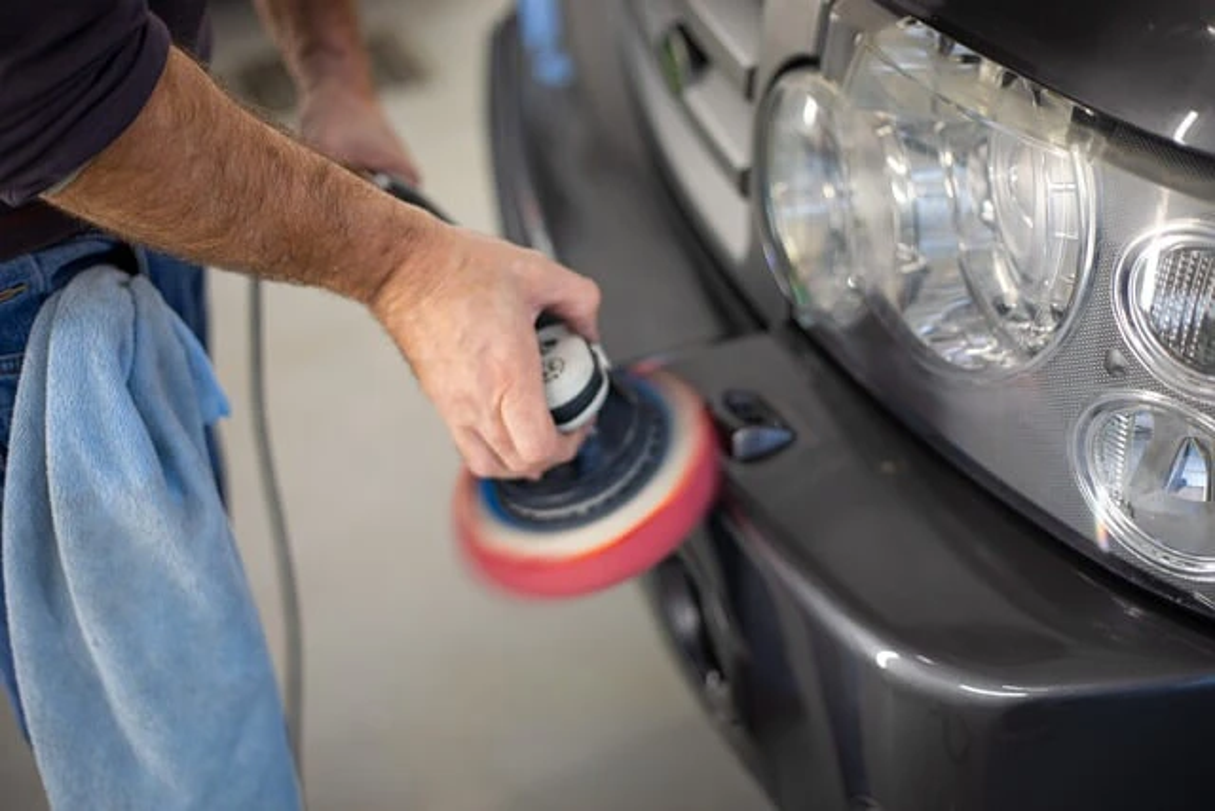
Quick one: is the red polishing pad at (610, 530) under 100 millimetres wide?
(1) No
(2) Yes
(1)
